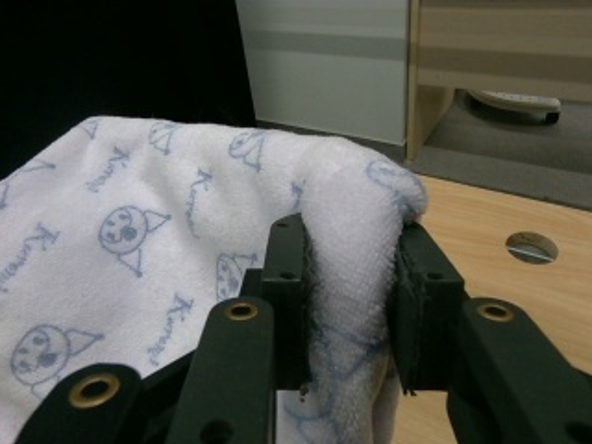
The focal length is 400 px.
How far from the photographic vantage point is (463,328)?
0.069 metres

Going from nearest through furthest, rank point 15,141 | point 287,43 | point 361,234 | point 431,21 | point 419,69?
point 361,234 < point 15,141 < point 431,21 < point 419,69 < point 287,43

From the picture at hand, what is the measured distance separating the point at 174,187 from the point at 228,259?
0.039 metres

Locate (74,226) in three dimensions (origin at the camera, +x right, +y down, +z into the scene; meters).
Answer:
(-0.084, 0.002, 0.156)

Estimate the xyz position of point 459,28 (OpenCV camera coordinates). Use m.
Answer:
(0.517, -0.610, 1.245)

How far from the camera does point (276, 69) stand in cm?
161.8

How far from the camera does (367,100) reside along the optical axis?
1.534 m

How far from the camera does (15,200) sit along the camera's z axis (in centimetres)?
15.9

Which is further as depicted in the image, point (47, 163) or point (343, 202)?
point (47, 163)

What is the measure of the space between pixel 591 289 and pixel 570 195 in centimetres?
116.0

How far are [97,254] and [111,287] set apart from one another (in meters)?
0.016

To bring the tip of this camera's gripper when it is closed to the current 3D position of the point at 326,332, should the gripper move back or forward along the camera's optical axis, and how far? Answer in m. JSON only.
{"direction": "back", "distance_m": 0.023}

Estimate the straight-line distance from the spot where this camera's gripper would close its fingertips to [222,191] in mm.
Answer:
51

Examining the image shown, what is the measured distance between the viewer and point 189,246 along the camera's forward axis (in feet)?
0.482

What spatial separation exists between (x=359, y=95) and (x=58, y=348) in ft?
5.025

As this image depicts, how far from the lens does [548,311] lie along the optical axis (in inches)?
13.83

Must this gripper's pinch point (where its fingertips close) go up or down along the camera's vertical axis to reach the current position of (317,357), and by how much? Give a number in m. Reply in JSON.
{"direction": "down", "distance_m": 0.024}

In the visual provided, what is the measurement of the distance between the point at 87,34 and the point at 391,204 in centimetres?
125.1

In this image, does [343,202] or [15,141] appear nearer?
[343,202]

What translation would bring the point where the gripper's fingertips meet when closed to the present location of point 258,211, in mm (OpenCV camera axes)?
(-24, -10, 19)

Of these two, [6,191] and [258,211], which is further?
[6,191]

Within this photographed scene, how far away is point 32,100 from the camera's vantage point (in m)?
1.032

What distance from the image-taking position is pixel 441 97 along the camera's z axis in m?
1.727

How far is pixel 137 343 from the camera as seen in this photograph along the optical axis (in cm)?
13.0

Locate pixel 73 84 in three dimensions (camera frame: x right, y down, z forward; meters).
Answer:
(-0.601, -0.373, 1.098)

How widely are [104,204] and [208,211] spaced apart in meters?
0.050

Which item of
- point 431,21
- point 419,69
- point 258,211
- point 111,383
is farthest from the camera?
point 419,69
